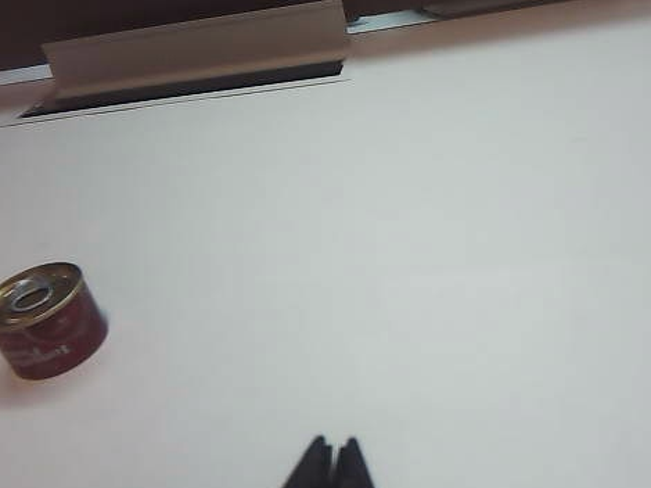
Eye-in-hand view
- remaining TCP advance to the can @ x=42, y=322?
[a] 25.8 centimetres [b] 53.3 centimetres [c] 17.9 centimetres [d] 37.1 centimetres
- [c]
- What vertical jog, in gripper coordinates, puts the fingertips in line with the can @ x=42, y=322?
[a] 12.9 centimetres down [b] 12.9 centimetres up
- [a]
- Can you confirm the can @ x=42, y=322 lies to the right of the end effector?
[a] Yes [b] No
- [b]
